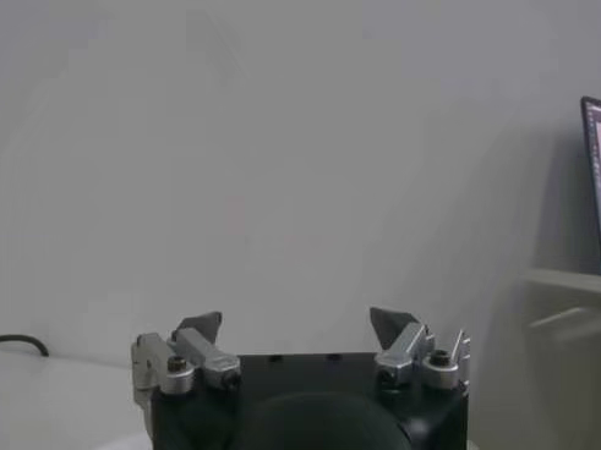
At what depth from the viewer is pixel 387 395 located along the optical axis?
141 millimetres

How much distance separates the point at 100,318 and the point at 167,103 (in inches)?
10.97

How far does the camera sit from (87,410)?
371mm

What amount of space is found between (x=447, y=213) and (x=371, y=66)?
8.84 inches

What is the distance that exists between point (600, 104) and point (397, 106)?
285 mm

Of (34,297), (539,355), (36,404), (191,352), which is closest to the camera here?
(191,352)

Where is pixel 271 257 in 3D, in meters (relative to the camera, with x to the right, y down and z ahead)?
(-0.038, 0.042, 0.522)

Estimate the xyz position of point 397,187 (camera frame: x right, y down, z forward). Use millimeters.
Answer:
(130, -50, 552)

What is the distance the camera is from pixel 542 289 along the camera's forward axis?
0.53 metres

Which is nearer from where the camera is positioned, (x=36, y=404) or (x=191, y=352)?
(x=191, y=352)

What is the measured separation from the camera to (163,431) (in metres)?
0.12

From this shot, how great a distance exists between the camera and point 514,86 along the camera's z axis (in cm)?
58.3

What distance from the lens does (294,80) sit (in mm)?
524

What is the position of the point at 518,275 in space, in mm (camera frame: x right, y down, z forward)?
(313, 73, 587)

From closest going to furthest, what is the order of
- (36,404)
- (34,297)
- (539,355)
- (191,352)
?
(191,352) → (36,404) → (34,297) → (539,355)

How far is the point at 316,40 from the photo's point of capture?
20.81 inches

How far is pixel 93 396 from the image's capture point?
40.0 centimetres

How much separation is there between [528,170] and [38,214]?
656mm

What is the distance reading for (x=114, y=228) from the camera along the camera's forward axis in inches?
19.20

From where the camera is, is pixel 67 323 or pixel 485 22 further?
pixel 485 22

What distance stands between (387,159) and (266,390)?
0.45 m

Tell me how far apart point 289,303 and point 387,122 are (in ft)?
0.90

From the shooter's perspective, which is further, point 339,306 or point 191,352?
point 339,306
